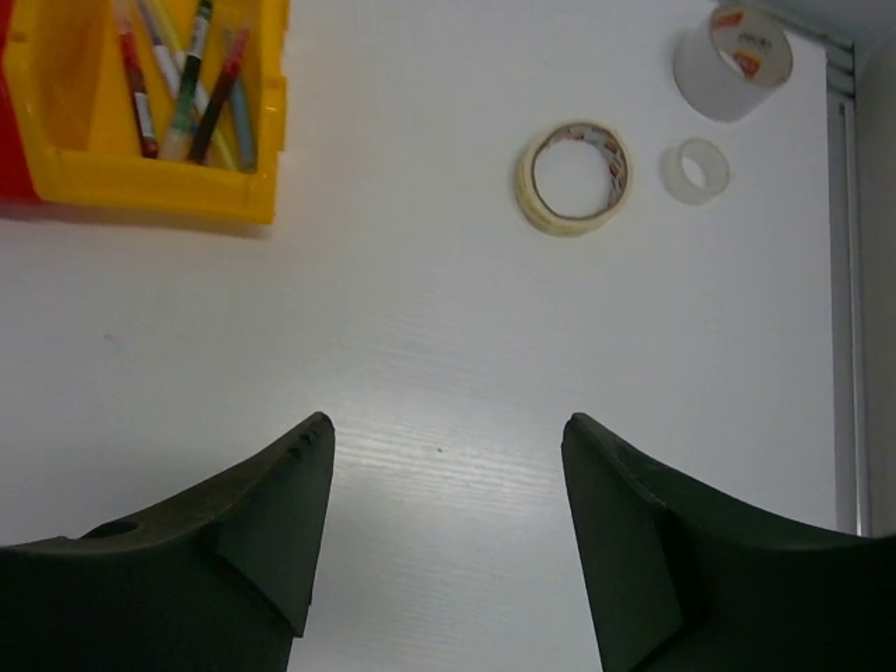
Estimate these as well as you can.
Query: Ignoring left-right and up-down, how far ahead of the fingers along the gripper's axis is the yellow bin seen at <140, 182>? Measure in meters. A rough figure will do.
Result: 0.17 meters.
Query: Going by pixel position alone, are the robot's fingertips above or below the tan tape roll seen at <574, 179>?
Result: Below.
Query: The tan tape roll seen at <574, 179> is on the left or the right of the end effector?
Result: Right.
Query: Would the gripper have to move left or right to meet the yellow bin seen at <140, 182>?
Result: Left.
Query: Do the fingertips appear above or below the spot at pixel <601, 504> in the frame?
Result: Above.
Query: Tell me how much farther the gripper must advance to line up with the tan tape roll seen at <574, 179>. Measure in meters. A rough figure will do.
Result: 0.29 meters.
